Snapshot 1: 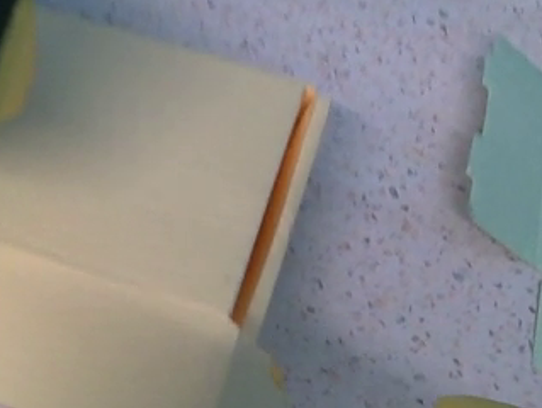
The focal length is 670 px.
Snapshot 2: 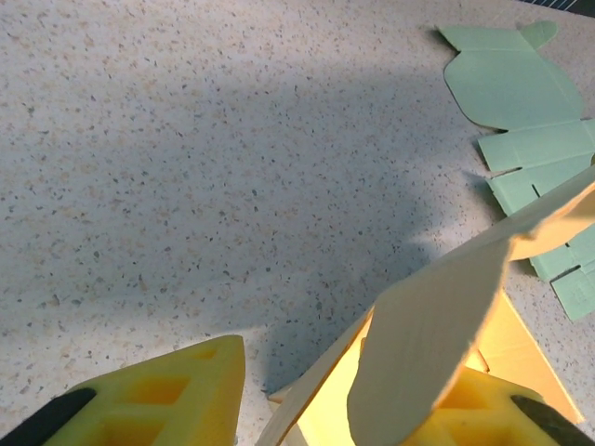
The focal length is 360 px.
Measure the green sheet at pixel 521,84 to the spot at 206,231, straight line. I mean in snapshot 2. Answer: About 40 cm apart.
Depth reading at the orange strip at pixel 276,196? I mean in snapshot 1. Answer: Roughly 21 cm.
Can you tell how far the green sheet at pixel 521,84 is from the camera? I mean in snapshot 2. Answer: Depth: 41 cm.
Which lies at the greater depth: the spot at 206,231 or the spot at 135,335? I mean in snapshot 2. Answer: Looks like the spot at 206,231.
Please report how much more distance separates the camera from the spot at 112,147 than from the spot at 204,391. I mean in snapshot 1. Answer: My estimate is 3 cm.
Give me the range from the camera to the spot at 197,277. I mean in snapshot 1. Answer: Somewhere near 19 cm.
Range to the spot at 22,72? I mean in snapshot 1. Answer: I'd estimate 16 cm.
